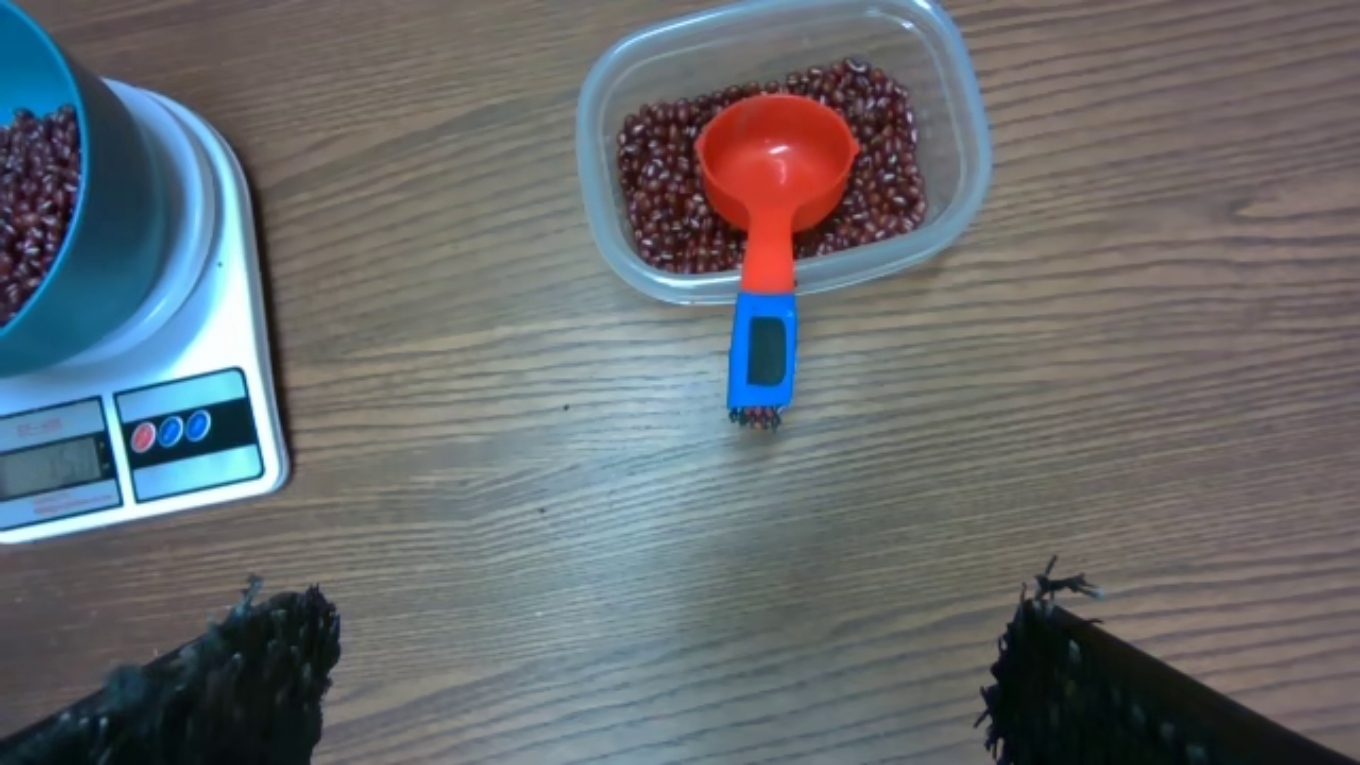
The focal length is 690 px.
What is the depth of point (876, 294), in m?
0.335
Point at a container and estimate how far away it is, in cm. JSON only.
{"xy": [738, 43], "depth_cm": 29.1}
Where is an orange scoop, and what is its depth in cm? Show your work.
Location: (776, 145)
Opposite edges: (698, 153), (823, 218)
Apparent span = √((823 − 698)² + (218 − 153)²) = 141 px
Physical span ≈ 6.1 cm
Depth = focal length × physical span / apparent span = 690 × 6.1 / 141 = 29.9 cm
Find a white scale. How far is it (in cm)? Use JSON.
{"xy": [139, 426], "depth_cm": 33.3}
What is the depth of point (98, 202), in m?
0.264
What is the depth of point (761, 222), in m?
0.269
